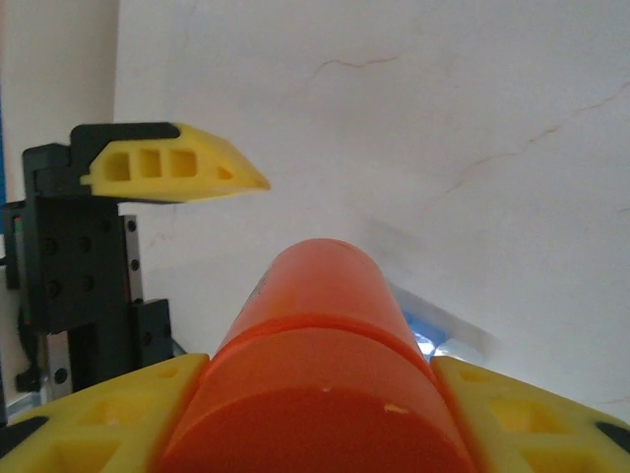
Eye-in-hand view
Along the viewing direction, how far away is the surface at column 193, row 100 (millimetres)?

465 millimetres

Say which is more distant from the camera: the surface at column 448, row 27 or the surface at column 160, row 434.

the surface at column 448, row 27

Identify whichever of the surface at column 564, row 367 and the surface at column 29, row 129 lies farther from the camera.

the surface at column 29, row 129

